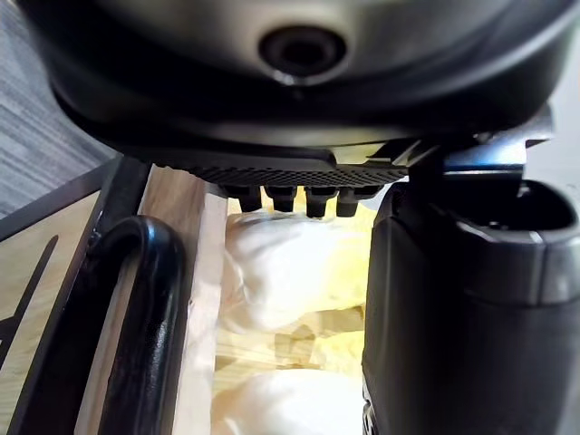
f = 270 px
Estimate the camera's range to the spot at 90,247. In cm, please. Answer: 12.3 cm
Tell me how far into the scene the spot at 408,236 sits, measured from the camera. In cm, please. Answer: 6.0 cm
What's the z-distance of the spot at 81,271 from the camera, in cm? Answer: 11.3 cm
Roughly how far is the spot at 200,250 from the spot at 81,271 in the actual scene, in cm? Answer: 6.0 cm
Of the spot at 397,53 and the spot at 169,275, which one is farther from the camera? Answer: The spot at 169,275
